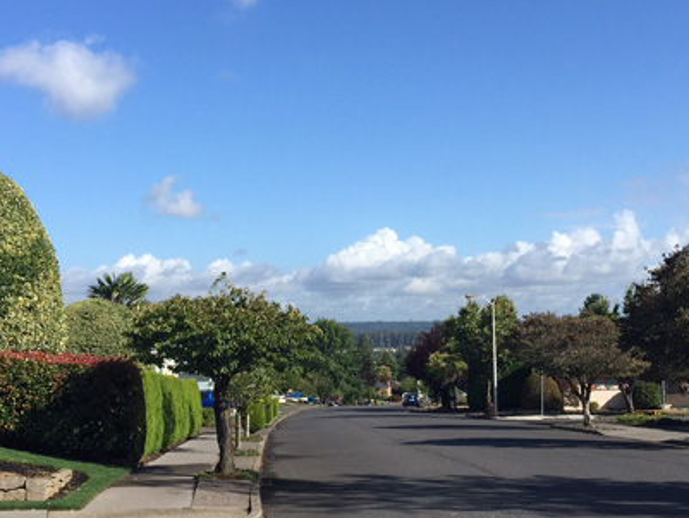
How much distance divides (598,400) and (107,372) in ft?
171

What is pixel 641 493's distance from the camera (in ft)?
48.1

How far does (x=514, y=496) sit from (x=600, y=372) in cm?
2839

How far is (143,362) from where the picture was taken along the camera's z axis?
17.2 metres

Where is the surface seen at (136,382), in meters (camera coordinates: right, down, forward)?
(-4.21, 2.51, 19.18)

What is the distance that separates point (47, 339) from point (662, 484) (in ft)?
33.8

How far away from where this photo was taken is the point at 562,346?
1643 inches

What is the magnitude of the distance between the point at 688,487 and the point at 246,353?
7691 mm

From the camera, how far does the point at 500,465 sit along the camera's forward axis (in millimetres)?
20068

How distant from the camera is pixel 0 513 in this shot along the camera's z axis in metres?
12.2

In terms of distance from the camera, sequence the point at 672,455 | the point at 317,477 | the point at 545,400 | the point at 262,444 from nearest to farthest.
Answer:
the point at 317,477, the point at 672,455, the point at 262,444, the point at 545,400

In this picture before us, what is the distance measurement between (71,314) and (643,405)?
38594 millimetres

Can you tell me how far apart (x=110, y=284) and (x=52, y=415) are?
46912 millimetres

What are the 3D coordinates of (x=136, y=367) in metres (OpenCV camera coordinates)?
(-4.26, 2.22, 19.44)

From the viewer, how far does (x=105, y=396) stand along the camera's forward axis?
62.2ft

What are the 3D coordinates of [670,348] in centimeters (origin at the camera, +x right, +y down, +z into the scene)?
(967, 265, 2801)

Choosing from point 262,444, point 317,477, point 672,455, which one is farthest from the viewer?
point 262,444

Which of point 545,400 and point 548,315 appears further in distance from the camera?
point 545,400

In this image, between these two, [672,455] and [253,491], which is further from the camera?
[672,455]

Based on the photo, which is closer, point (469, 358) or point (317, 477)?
point (317, 477)

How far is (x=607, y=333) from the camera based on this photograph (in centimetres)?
4180

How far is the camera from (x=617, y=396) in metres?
64.9

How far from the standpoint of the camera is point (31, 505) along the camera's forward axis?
505 inches
